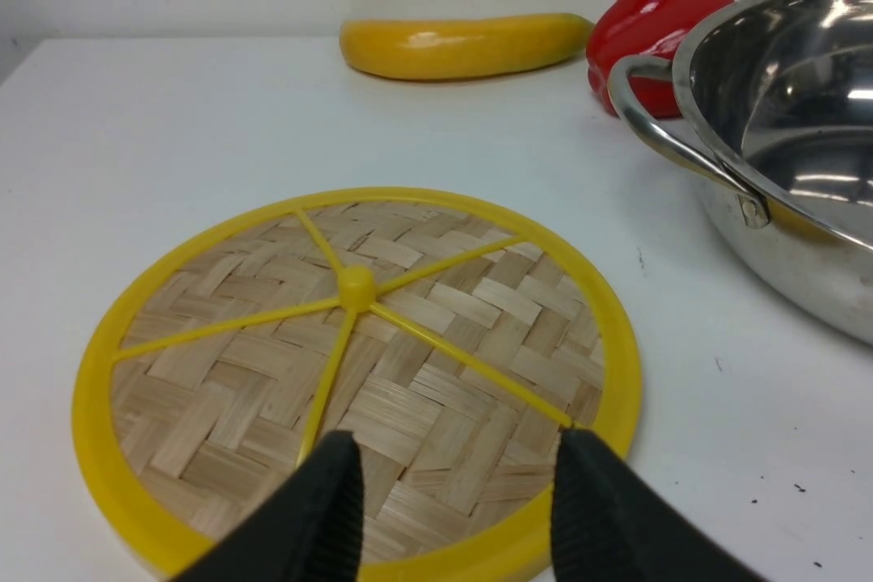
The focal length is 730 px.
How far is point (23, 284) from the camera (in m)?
0.344
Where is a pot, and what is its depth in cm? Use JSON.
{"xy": [814, 79], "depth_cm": 41.2}
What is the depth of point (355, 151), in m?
0.427
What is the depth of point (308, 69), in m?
0.502
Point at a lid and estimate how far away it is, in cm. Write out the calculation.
Position in the image: (372, 312)
Endpoints: (78, 383), (638, 383)
Size in pixels = 638 - 78 = 560 px
Actual size ≈ 21.3 cm
Distance = focal length * actual size / size in pixels = 730 * 21.3 / 560 = 27.8 cm
